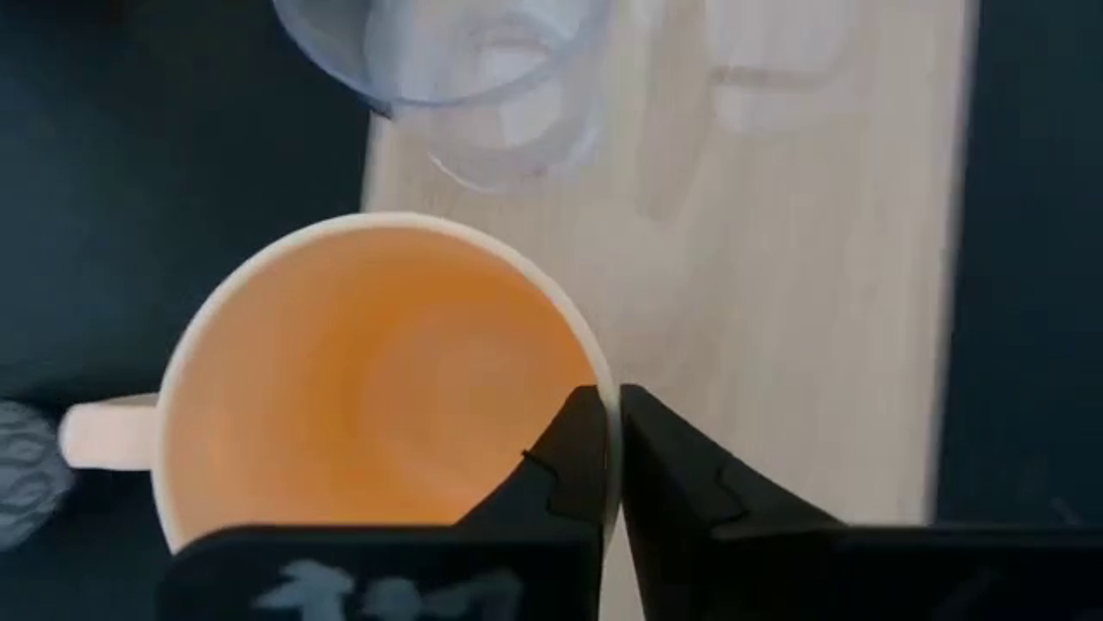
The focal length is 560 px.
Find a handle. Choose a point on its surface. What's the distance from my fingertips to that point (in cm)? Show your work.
Where the fingertips would meet: pixel (605, 409), depth: about 10.9 cm
Handle: pixel (95, 433), depth: about 11.7 cm
Forward = object depth - fingertip depth = 11.7 - 10.9 = 0.8 cm
Right of the fingertips: about -10.7 cm
Down from the fingertips: about 0.7 cm
Distance = sqrt(forward^2 + right^2 + down^2) = sqrt(0.8^2 + (-10.7)^2 + 0.7^2) = 10.8 cm
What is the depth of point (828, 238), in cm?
18.7
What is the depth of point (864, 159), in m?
0.187
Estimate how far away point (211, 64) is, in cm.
24.5
